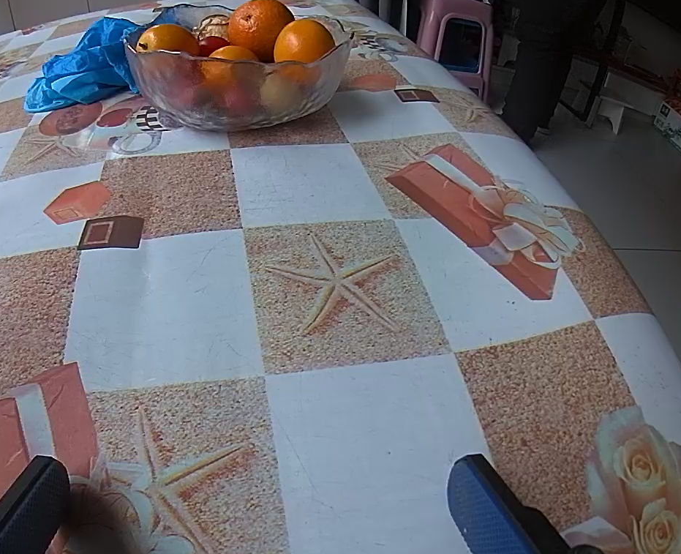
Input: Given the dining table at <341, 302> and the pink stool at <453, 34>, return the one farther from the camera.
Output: In this photo, of the dining table at <341, 302> and the pink stool at <453, 34>, the more distant one is the pink stool.
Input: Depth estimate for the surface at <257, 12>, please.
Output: The camera sees the surface at <257, 12> at a depth of 22.3cm.
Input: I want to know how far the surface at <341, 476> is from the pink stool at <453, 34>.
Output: The actual distance between the surface at <341, 476> and the pink stool at <453, 34> is close to 174.6cm.
